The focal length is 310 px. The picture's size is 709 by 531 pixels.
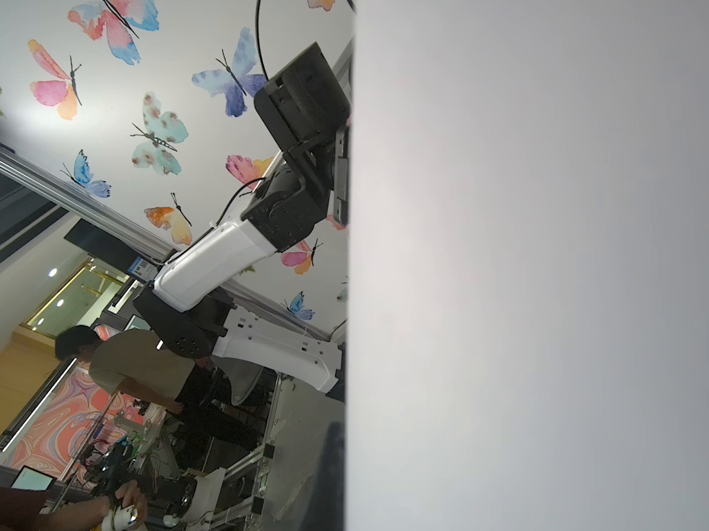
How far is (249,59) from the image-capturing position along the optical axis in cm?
54.4

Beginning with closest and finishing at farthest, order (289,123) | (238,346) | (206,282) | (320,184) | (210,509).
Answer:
(289,123)
(320,184)
(206,282)
(238,346)
(210,509)

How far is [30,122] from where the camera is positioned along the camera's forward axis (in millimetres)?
578

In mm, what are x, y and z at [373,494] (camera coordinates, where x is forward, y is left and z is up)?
(67, -4, -45)

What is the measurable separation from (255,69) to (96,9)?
266mm

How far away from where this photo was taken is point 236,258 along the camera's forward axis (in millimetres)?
320

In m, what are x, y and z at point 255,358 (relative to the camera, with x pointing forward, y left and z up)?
(0.467, 0.151, -0.132)

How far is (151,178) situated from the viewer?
0.653 m

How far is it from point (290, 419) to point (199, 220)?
55.6cm

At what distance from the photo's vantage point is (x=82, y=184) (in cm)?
64.9

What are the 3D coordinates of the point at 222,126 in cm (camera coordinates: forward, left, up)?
(60.6, 26.4, 25.9)

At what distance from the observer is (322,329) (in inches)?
36.17

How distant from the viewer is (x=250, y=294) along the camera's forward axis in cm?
82.4

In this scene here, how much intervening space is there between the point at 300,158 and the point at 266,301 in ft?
2.116

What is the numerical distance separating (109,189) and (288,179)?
2.024 ft

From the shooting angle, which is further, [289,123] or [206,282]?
[206,282]

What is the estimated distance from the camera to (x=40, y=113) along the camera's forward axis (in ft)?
1.873

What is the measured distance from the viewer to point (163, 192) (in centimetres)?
67.2

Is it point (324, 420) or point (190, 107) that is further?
point (324, 420)

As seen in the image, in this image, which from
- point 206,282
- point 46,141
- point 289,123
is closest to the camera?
point 289,123

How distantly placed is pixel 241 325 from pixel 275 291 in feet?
1.223

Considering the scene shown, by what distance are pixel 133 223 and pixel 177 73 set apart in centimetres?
34.3

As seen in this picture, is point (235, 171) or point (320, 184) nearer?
point (320, 184)
